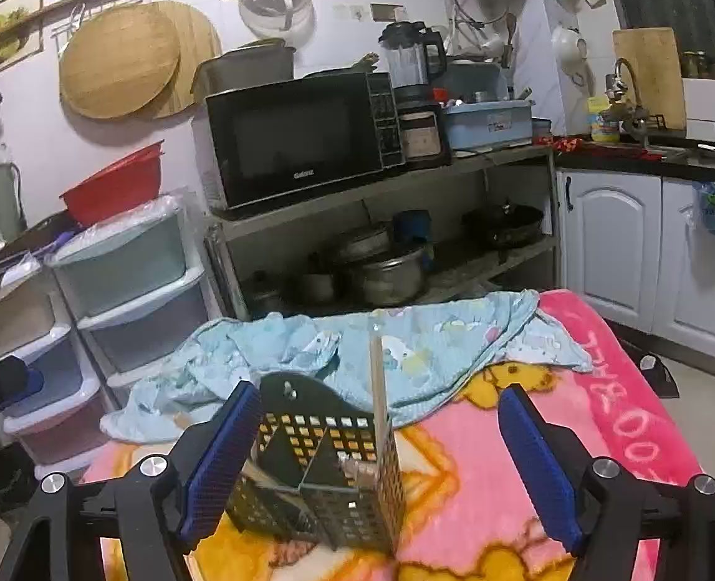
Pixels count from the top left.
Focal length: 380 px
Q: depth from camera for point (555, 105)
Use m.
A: I'd say 1.363 metres.
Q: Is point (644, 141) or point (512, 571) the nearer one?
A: Should be point (512, 571).
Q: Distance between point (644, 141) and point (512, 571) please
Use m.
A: They're about 1.629 metres apart.
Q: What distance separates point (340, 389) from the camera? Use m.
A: 0.493 metres, roughly.
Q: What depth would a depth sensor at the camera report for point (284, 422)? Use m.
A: 0.338 metres or so.
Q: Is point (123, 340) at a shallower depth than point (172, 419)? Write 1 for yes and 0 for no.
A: 0
